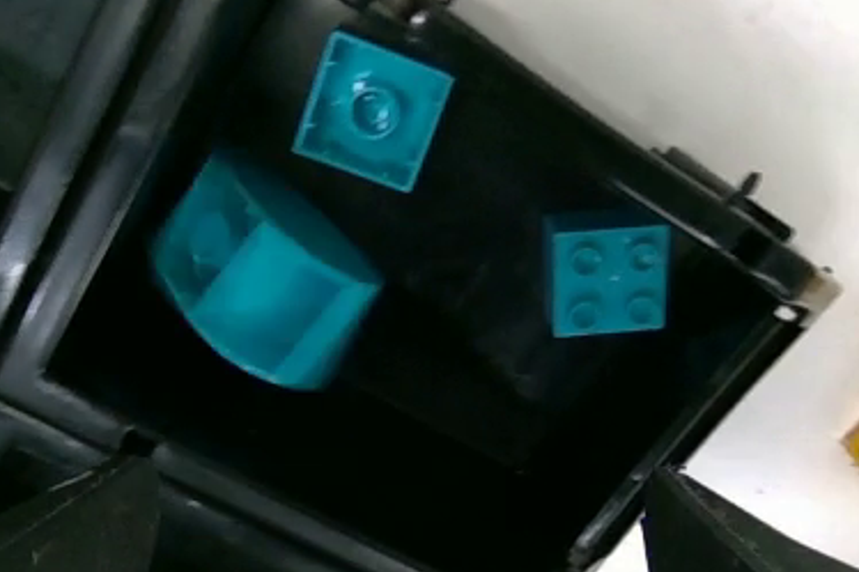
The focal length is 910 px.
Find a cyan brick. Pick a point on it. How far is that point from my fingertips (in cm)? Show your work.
Where the fingertips would meet: at (394, 483), depth ≈ 14.9 cm
Cyan brick: at (258, 267), depth ≈ 21.8 cm
Ahead = object depth - fingertip depth = 21.8 - 14.9 = 6.9 cm
Right of the fingertips ≈ -3.6 cm
Down from the fingertips ≈ -4.4 cm
Distance = √(ahead² + right² + down²) = √(6.9² + (-3.6)² + (-4.4)²) = 8.9 cm
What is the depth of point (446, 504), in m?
0.260
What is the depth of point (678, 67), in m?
0.250
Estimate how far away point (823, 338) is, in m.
0.290
